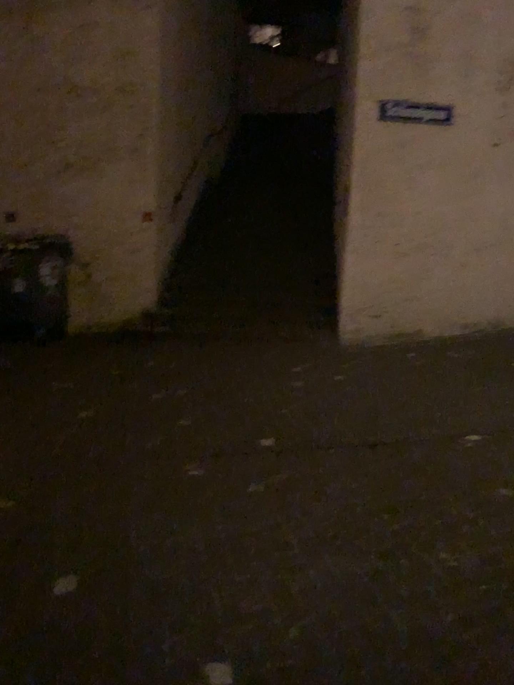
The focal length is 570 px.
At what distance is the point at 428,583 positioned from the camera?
2404 mm

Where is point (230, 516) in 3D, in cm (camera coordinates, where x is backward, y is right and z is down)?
(-302, -14, 96)

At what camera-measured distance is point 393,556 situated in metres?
2.61

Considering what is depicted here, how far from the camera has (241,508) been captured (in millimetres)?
3107

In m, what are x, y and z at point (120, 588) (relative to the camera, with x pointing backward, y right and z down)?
(-2.35, -0.56, 1.05)

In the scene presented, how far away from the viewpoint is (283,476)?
3.55 m

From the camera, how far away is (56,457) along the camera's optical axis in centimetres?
386

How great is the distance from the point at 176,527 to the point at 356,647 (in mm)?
1173

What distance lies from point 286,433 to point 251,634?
231cm

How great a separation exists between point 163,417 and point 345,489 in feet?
6.09

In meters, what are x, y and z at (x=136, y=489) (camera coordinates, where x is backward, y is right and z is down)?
(-3.36, -0.71, 0.91)

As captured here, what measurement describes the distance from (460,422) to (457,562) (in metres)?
2.00

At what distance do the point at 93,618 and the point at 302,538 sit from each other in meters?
1.05

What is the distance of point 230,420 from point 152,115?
2843 mm

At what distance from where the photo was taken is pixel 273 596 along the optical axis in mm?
2297

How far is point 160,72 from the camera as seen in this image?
229 centimetres

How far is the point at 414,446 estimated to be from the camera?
13.1 ft

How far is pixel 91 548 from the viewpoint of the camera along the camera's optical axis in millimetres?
2674
